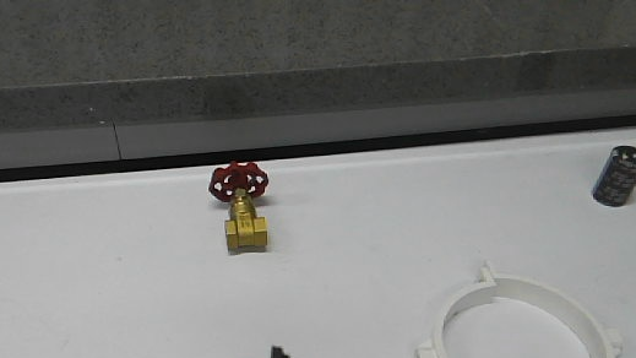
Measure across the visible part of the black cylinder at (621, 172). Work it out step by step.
True size: about 5.2 cm
Opposite edges: (606, 204), (635, 147)
Size in pixels = sqrt((635 - 606)^2 + (204 - 147)^2) = 64 px
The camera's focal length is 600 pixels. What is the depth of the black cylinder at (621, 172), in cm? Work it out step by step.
Distance from the camera = focal length * true size / size in pixels = 600 * 5.2 / 64 = 48.8 cm
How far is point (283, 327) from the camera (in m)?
0.449
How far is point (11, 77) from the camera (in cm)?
50.9
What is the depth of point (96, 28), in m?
0.568
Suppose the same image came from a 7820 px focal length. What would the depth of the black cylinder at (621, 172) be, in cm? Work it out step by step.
Distance from the camera = focal length * true size / size in pixels = 7820 * 5.2 / 64 = 635.4 cm
